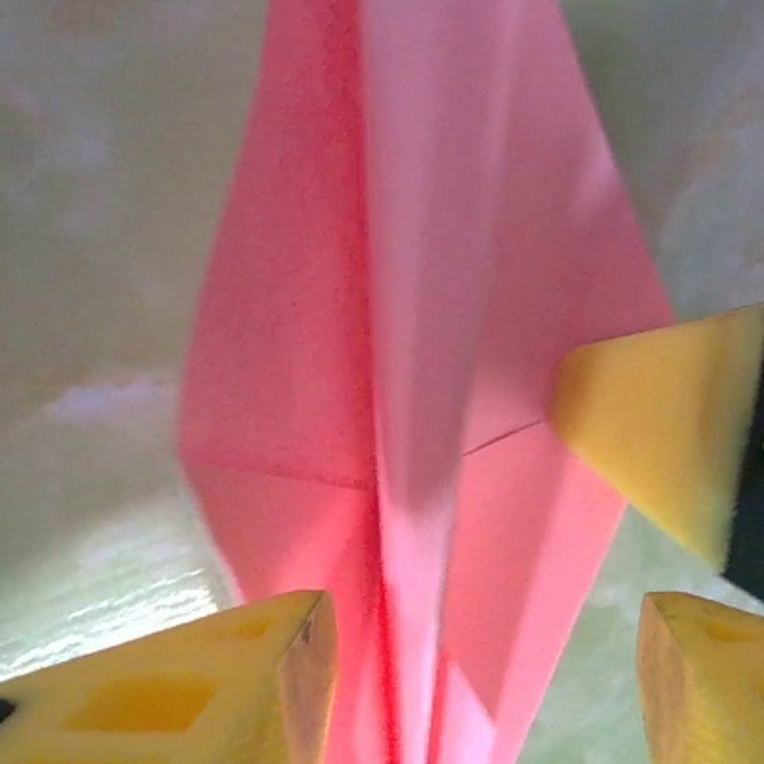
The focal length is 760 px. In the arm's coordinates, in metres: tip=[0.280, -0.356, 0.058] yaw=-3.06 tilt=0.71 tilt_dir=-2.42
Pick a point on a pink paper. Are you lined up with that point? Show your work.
Pink paper: at (428, 233)
Where the gripper would land if it went straight down: (346, 493)
Offset right in the image: about 0.015 m
Offset up in the image: about 0.045 m
Image right, in the arm's axes = (cos(yaw), sin(yaw)) = (cos(-3.06), sin(-3.06)) = (-0.997, -0.082)
Image up, in the arm's axes = (-sin(yaw), cos(yaw)) = (0.082, -0.997)
Move = offset right * image right + offset up * image up = 0.015 * (-0.997, -0.082) + 0.045 * (0.082, -0.997) = (-0.011, -0.046) m
New position = tip + move = (0.280, -0.356) + (-0.011, -0.046) = (0.269, -0.402) m
Distance to move = sqrt((-0.011)^2 + (-0.046)^2) = 0.047 m
Lined up (within 0.02 m)? 0.047 >= 0.02, so no
